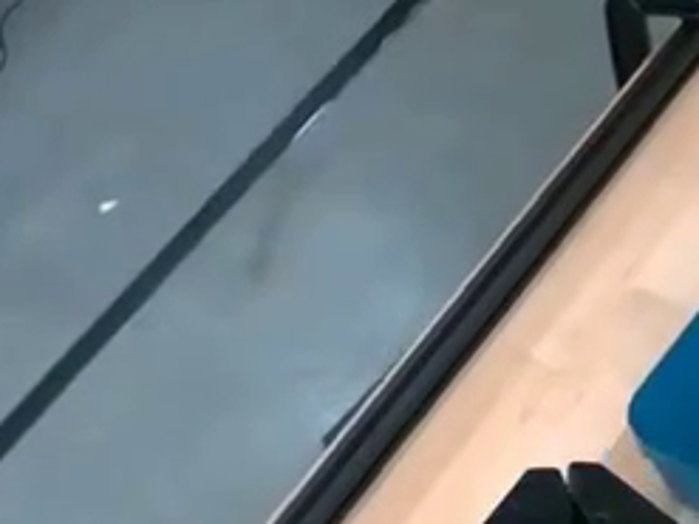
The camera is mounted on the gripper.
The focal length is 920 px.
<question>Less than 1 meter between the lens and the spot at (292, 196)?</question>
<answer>no</answer>
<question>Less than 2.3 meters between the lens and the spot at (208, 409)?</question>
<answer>yes</answer>
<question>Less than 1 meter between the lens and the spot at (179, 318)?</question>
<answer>no</answer>
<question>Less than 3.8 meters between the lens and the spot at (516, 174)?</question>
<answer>yes</answer>
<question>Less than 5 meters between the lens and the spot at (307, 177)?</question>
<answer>yes</answer>
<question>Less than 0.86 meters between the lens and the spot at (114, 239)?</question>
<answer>no</answer>
